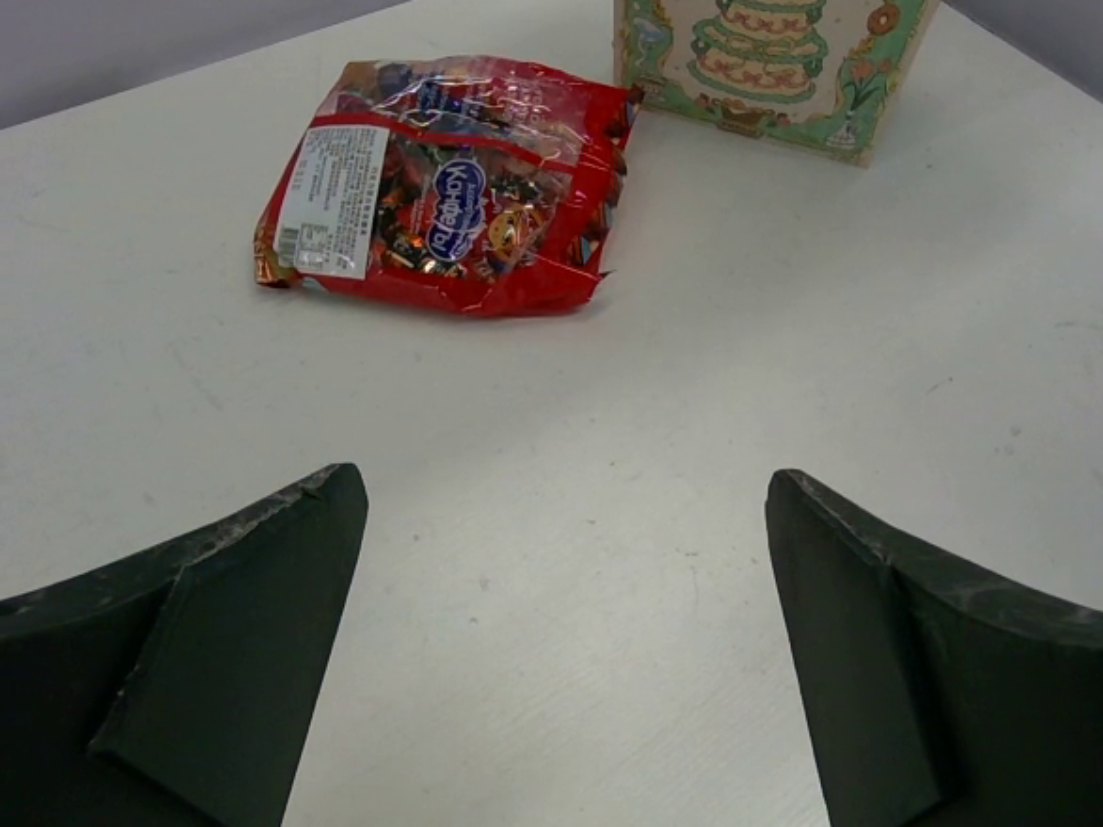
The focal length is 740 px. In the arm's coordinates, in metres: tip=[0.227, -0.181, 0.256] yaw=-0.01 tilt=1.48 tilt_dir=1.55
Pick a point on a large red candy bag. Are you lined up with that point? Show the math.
Large red candy bag: pixel (454, 185)
Where the gripper would land if lowered straight down: (544, 722)
Offset right in the picture ≈ -0.069 m
Offset up in the picture ≈ 0.304 m
Picture right, in the arm's axes = (cos(yaw), sin(yaw)) = (cos(-0.01), sin(-0.01)) = (1.000, -0.010)
Picture up, in the arm's axes = (-sin(yaw), cos(yaw)) = (0.010, 1.000)
Move = offset right * picture right + offset up * picture up = -0.069 * (1.000, -0.010) + 0.304 * (0.010, 1.000) = (-0.066, 0.305) m
Target = tip + move = (0.227, -0.181) + (-0.066, 0.305) = (0.161, 0.124) m
Length of the move = sqrt((-0.066)^2 + 0.305^2) = 0.312 m
Lined up (within 0.02 m)? 0.312 >= 0.02, so no
